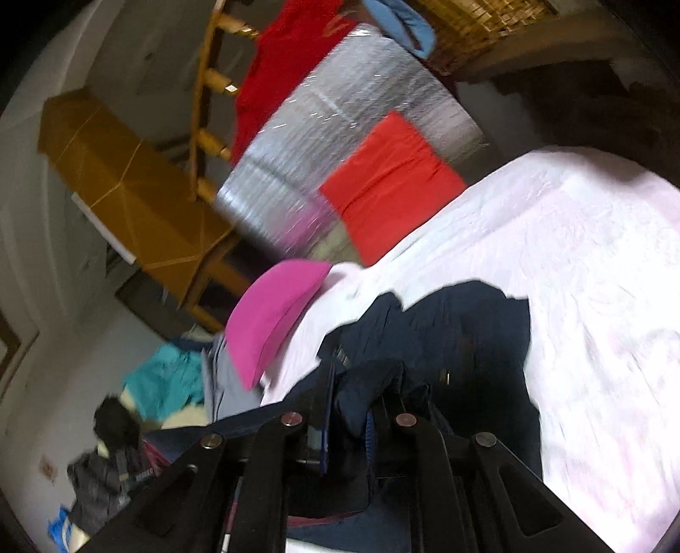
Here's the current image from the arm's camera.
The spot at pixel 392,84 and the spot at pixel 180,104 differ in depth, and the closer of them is the spot at pixel 392,84.
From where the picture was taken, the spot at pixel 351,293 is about 68.5 centimeters away.
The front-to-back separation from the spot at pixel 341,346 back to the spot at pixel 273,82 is 22.5 centimeters.
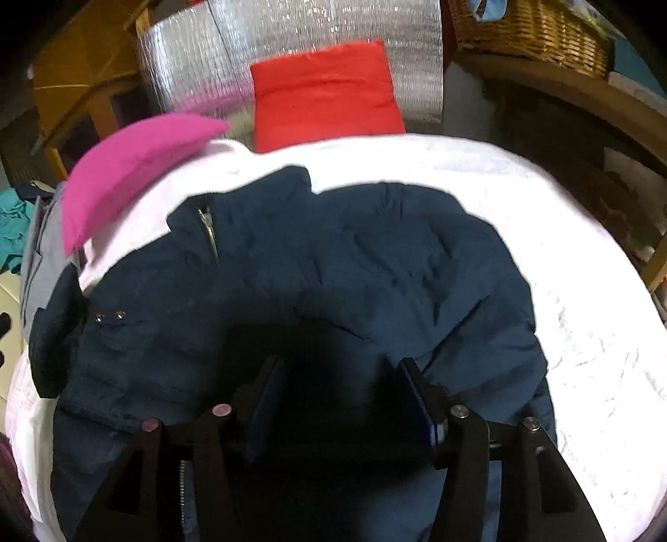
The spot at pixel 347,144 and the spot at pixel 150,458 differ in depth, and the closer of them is the spot at pixel 150,458.
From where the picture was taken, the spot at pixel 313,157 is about 42.7 centimeters away.
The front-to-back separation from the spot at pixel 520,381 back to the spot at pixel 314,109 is 41.7 centimeters.
